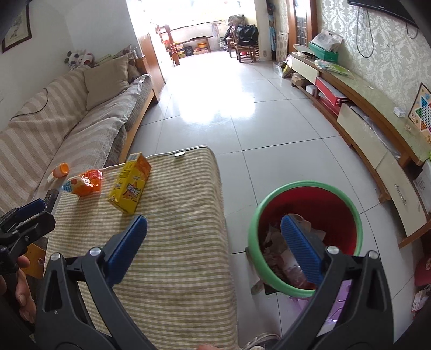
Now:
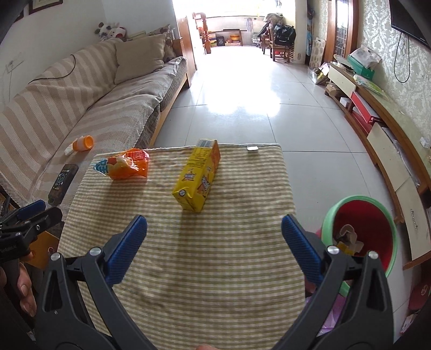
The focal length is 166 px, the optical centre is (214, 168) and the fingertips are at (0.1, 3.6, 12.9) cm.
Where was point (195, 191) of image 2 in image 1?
[121, 196]
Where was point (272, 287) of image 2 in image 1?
[188, 278]
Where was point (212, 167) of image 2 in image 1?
[141, 176]
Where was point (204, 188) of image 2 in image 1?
[131, 194]
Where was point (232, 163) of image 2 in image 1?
[161, 170]
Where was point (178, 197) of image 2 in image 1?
[112, 203]
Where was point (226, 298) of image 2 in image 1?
[150, 286]
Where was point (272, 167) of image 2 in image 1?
[194, 168]
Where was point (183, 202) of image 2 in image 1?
[116, 206]
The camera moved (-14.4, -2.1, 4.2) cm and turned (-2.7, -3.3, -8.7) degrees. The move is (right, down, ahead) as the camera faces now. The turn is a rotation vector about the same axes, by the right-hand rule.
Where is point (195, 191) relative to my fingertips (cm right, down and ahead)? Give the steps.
In image 1: (121, 196)
Lens distortion: too large to triangulate
Estimated depth ≈ 26.0 cm
Right of the camera = (x - centre x) * depth / focal length = (195 - 214) * 26.0 / 166 = -3.0 cm
Down from the camera = (y - centre y) * depth / focal length = (191 - 168) * 26.0 / 166 = 3.6 cm
Offset = (right, down, depth) - fingertips = (-3.0, 3.6, 26.0) - (0.1, 3.6, 12.9) = (-3.1, 0.0, 13.1) cm
Would closing now pinch that exact spot? no
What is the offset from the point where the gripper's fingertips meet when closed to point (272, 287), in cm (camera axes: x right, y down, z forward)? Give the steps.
In image 1: (188, 278)
Lens distortion: too large to triangulate
Estimated depth ≈ 19.3 cm
Right of the camera ≈ 8.9 cm
Down from the camera ≈ 18.1 cm
Offset = (right, down, depth) - fingertips = (8.9, 18.1, 19.3) - (0.1, 3.6, 12.9) = (8.8, 14.5, 6.4) cm
Would closing now pinch that exact spot? no
